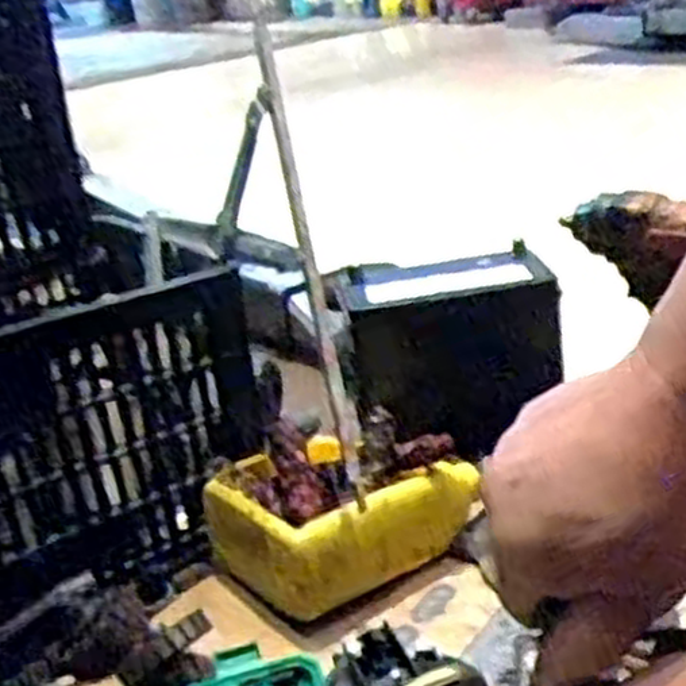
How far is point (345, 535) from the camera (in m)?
0.923
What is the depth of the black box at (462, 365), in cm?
115.6
